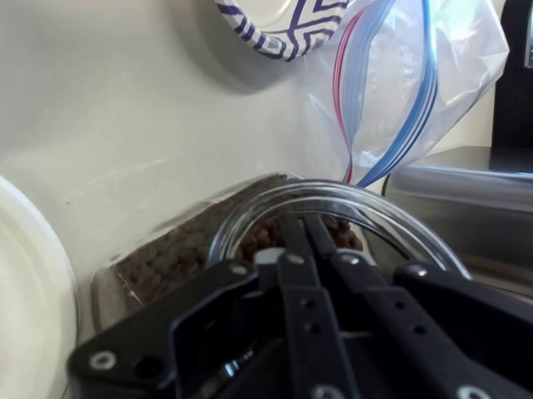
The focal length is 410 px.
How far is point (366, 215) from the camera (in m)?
0.20
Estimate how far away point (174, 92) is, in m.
0.28
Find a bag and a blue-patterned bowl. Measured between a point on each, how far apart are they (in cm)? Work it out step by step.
Bag: pixel (411, 64), depth ≈ 31.7 cm
Blue-patterned bowl: pixel (283, 26), depth ≈ 31.8 cm
Offset across the image ≈ 10.4 cm
Depth offset = 31.8 − 31.7 = 0.1 cm
Straight-line distance = √(offset across the image² + depth offset²) = √(10.4² + 0.1²) = 10.4 cm
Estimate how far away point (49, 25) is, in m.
0.22
